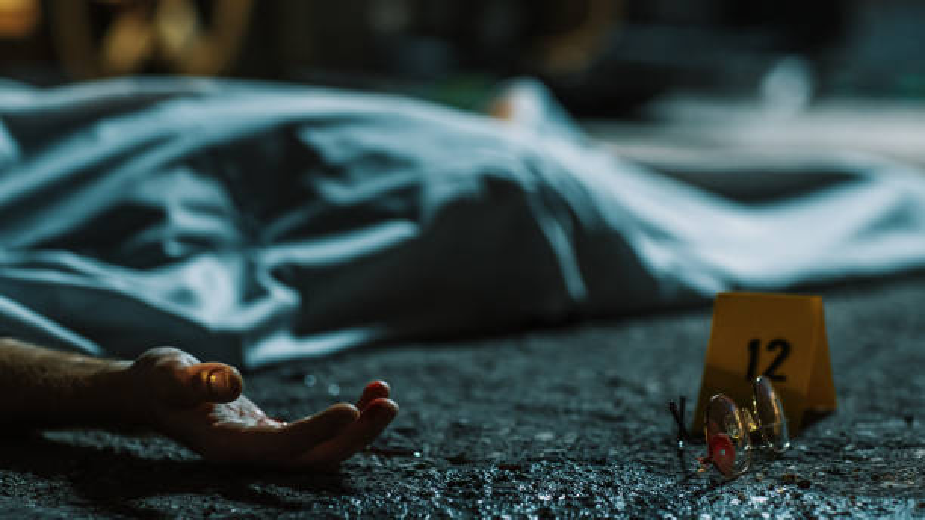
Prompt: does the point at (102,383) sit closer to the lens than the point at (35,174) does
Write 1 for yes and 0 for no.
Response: 1

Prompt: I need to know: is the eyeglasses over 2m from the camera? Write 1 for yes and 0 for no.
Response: 0

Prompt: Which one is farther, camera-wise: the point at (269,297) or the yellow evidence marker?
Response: That would be the point at (269,297).

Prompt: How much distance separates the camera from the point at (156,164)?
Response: Around 1.52m.

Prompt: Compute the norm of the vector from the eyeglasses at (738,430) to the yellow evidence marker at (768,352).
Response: Roughly 0.14m in a straight line.

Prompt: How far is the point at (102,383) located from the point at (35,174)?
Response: Roughly 0.43m in a straight line.

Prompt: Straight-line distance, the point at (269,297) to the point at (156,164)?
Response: Roughly 0.18m in a straight line.

